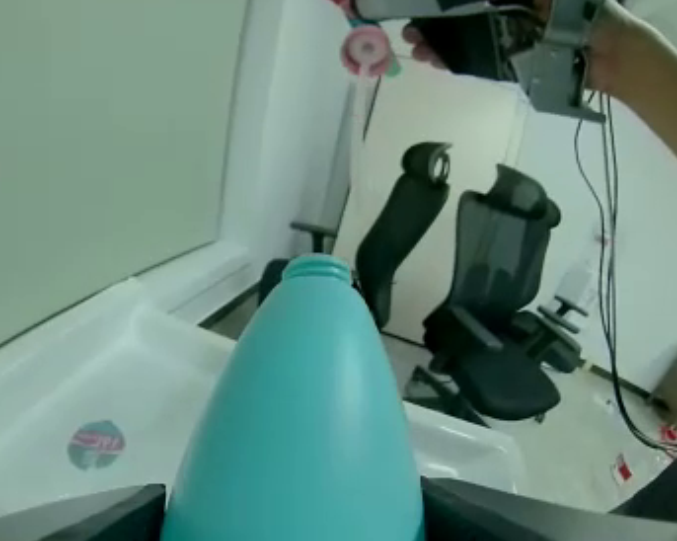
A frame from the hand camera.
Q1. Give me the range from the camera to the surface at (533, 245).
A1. It's 140.3 cm away.

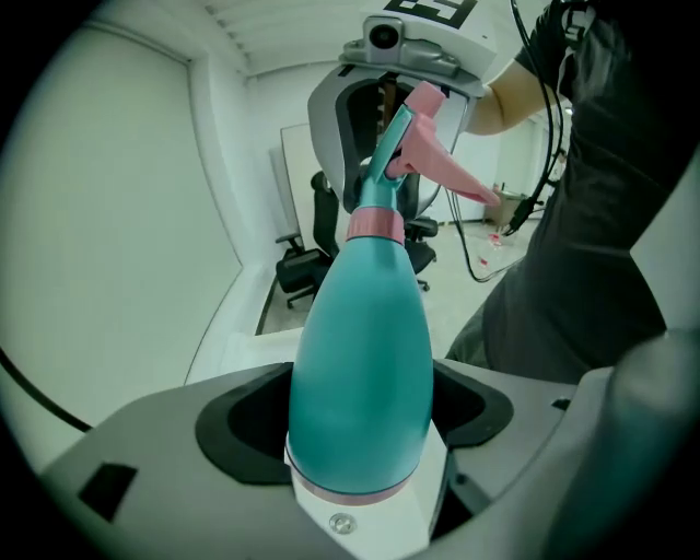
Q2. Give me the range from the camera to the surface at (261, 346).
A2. It's 42.1 cm away.

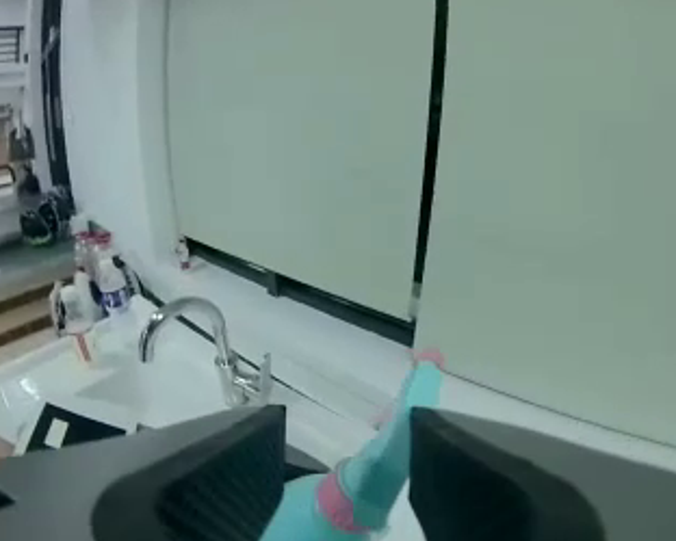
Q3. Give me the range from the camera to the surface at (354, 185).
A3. It's 126.1 cm away.

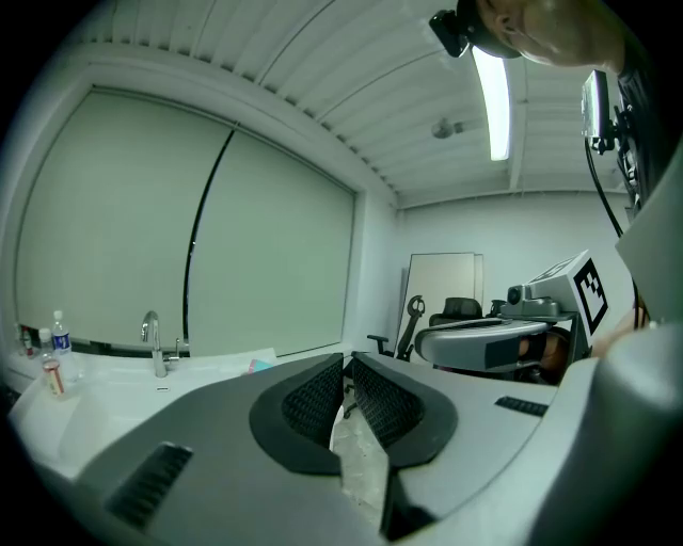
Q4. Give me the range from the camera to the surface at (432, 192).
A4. It's 235.2 cm away.

